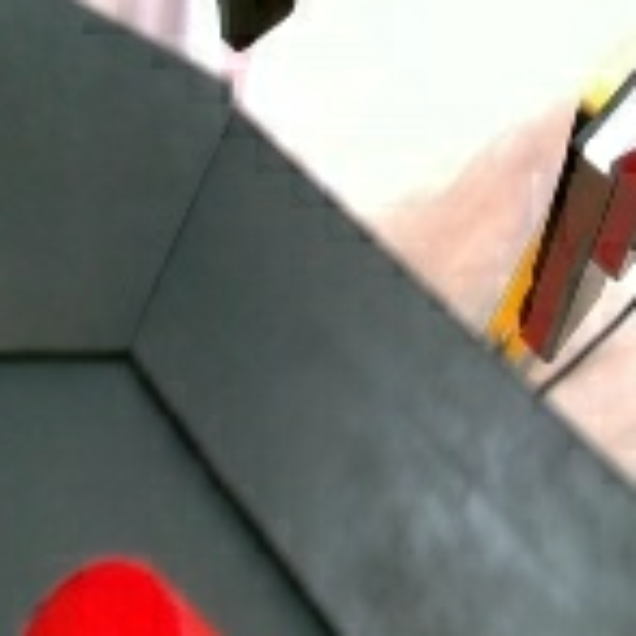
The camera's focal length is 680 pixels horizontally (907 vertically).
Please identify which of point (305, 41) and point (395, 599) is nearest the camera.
point (395, 599)
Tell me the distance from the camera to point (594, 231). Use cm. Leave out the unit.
10.7
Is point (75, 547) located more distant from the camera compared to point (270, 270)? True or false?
false
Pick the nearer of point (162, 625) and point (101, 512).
point (162, 625)
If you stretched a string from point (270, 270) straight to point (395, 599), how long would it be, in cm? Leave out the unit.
22.7
